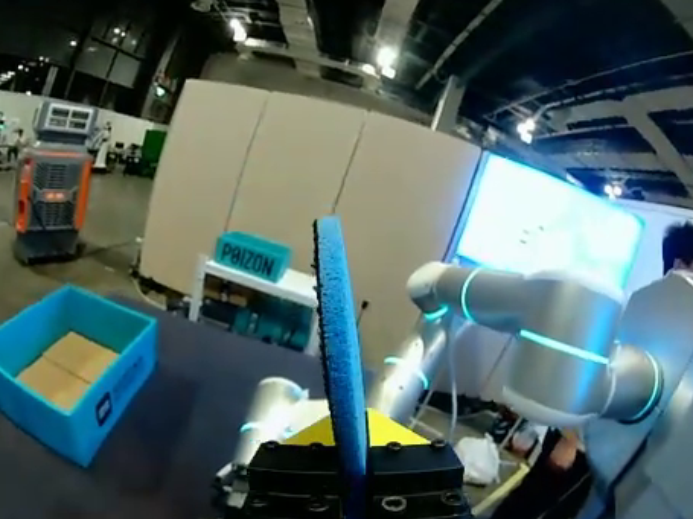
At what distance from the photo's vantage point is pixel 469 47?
410.2 cm

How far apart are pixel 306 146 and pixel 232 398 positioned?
1.849 meters

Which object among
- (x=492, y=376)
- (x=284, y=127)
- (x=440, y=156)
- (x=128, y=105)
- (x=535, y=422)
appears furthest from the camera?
(x=128, y=105)

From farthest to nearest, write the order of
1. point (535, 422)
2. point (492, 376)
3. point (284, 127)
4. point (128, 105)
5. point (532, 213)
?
point (128, 105), point (492, 376), point (284, 127), point (532, 213), point (535, 422)

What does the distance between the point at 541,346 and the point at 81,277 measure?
3.238m

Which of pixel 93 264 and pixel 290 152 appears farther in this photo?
pixel 93 264

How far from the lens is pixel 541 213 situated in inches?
62.38

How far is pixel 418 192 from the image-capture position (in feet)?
6.777

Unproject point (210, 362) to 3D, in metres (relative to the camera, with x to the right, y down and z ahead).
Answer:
(-0.379, 0.280, 0.805)

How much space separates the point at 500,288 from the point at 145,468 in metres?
0.673

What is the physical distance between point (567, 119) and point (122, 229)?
755.1 centimetres

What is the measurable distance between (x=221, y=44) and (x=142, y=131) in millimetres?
2884

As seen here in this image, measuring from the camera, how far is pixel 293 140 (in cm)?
217.1

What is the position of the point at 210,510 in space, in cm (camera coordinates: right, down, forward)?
(-23.6, 41.6, 38.4)

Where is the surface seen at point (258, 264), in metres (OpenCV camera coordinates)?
(-0.491, 0.021, 1.748)

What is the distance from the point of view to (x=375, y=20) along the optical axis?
177.79 inches

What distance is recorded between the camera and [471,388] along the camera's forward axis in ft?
7.822

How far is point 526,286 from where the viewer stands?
1.180ft

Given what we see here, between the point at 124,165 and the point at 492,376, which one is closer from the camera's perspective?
the point at 492,376

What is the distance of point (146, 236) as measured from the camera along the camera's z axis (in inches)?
96.18

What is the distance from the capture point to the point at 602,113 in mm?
3640

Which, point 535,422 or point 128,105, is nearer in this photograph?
point 535,422

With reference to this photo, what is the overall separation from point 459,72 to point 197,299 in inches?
225.20
